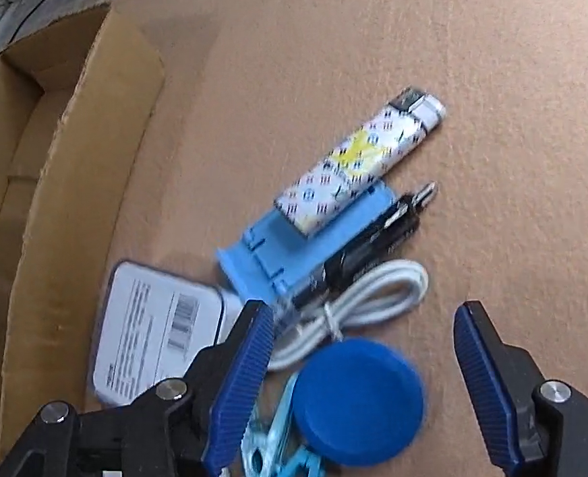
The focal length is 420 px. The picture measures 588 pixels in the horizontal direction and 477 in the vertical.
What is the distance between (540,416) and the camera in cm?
6.6

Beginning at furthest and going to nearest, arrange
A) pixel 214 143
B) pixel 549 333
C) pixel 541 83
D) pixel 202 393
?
1. pixel 214 143
2. pixel 541 83
3. pixel 549 333
4. pixel 202 393

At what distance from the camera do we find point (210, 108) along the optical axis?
22.7cm

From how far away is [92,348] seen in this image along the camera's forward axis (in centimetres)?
20.7

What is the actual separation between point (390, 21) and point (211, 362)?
195 mm

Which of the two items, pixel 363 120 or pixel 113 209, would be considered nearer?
pixel 363 120

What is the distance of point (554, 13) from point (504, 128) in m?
0.083

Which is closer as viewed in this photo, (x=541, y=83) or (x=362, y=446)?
(x=362, y=446)

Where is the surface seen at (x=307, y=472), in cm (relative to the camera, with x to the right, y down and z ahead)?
(0.2, 9.5, 15.0)

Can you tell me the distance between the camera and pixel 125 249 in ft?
0.731

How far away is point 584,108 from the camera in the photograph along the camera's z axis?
149 millimetres

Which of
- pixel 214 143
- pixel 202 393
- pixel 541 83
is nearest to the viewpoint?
pixel 202 393

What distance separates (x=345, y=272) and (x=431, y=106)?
8.2 centimetres

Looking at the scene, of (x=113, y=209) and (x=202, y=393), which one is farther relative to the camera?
(x=113, y=209)

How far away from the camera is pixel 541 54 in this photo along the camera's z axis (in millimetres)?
163

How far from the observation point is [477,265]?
15.3 centimetres

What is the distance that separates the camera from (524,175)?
15.4cm

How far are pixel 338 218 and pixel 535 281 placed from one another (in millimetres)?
86

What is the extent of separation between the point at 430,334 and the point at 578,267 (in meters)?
0.066

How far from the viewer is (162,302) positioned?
6.85 inches

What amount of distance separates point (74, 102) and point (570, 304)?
239 millimetres

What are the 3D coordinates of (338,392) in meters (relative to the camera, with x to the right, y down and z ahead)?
(0.015, 0.057, 0.146)

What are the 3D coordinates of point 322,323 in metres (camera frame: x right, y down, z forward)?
(0.010, 0.032, 0.154)
